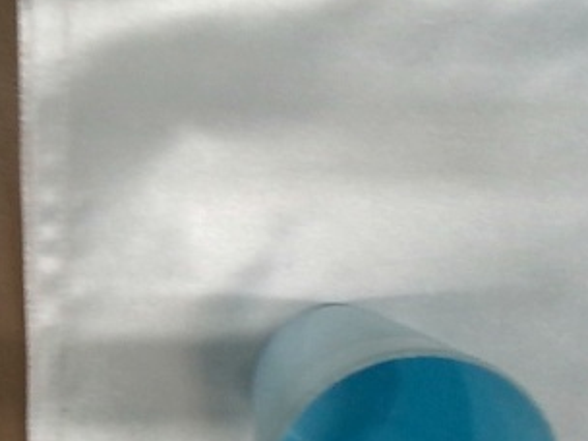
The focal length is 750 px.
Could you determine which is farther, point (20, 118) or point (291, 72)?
point (291, 72)

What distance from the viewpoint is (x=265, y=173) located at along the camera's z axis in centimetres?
25.0

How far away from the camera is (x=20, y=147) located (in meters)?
0.24

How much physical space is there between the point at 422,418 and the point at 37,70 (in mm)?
170

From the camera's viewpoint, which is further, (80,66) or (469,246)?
(469,246)

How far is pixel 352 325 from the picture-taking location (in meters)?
0.24

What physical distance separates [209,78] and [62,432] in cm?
13.2

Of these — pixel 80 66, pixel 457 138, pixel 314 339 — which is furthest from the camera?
pixel 457 138

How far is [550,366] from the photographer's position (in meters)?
0.28

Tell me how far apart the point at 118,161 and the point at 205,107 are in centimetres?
3.3

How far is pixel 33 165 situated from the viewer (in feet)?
0.75

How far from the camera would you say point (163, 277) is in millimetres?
250

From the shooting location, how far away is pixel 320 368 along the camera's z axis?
8.53 inches

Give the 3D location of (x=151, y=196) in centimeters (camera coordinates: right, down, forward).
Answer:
(-4.7, -0.8, 24.2)

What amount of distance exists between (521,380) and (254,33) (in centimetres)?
15.5

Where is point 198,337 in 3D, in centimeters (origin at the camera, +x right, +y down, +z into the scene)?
(-3.3, 4.0, 25.6)

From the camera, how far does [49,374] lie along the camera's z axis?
0.817 ft

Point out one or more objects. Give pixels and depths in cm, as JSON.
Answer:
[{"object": "cloth", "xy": [430, 149], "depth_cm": 26.1}]
